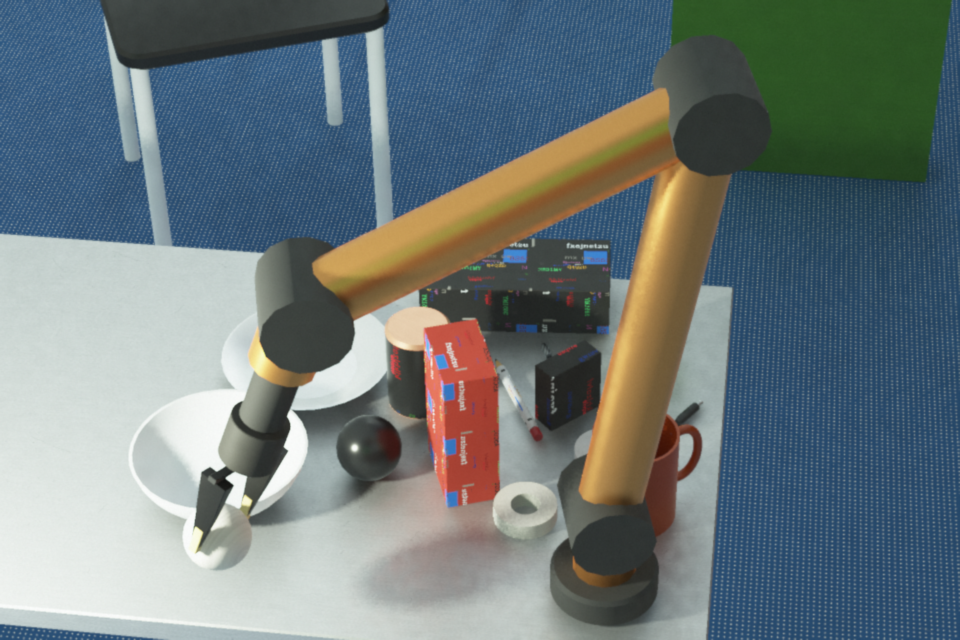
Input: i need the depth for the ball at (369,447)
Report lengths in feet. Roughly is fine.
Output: about 7 ft
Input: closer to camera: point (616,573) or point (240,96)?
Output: point (616,573)
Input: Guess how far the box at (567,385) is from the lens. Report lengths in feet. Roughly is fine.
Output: about 8 ft
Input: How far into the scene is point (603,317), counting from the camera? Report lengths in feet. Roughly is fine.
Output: about 8 ft
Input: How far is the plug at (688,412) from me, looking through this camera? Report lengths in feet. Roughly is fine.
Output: about 8 ft
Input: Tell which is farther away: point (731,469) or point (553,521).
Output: point (731,469)
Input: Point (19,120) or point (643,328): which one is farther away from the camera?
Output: point (19,120)
